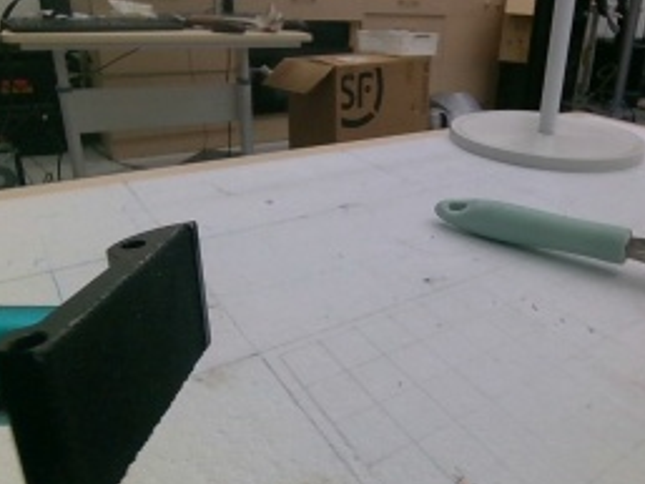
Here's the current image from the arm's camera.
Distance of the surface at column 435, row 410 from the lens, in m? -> 0.215 metres
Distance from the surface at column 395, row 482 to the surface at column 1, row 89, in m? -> 2.700 metres
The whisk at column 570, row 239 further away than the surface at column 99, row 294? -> yes
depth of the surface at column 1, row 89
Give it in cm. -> 241.9 centimetres
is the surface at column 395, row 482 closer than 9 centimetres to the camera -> no
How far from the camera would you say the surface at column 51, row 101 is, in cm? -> 246.5 centimetres
